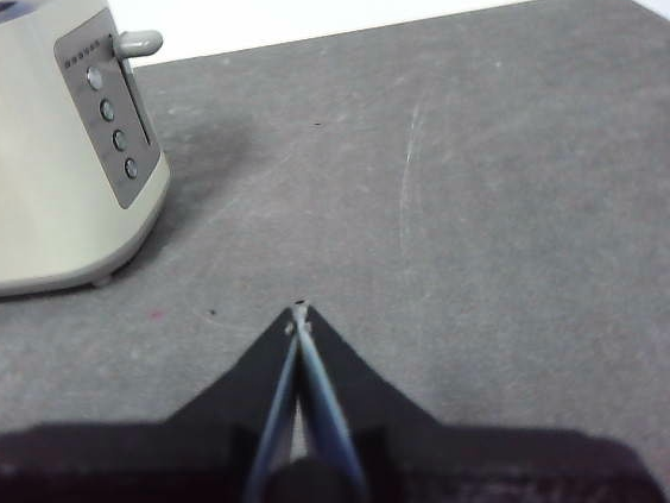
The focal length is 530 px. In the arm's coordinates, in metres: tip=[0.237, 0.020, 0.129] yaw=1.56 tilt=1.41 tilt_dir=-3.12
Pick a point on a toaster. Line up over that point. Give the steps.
Toaster: at (21, 137)
Where the gripper would land: below the picture
Error right in the picture: about -0.152 m
Error up in the picture: about 0.179 m
Picture right, in the arm's axes = (cos(yaw), sin(yaw)) = (cos(1.56), sin(1.56)) = (0.011, 1.000)
Picture up, in the arm's axes = (-sin(yaw), cos(yaw)) = (-1.000, 0.011)
Move = error right * picture right + error up * picture up = -0.152 * (0.011, 1.000) + 0.179 * (-1.000, 0.011) = (-0.181, -0.150) m
New position = tip + move = (0.237, 0.020) + (-0.181, -0.150) = (0.056, -0.130) m
Distance to move = sqrt((-0.181)^2 + (-0.150)^2) = 0.235 m
Lined up before moving (within 0.02 m)? 0.235 >= 0.02, so no
